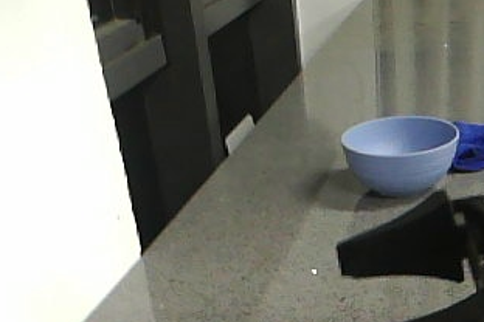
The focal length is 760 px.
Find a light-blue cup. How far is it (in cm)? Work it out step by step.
Location: (401, 164)
Edges: (346, 156), (453, 156)
Span in the image = 453 - 346 = 107 px
Physical span ≈ 12.8 cm
Depth = focal length × physical span / span in the image = 760 × 12.8 / 107 = 90.9 cm
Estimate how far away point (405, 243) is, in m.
0.427
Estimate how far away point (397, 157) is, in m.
0.898
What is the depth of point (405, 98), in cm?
135.3
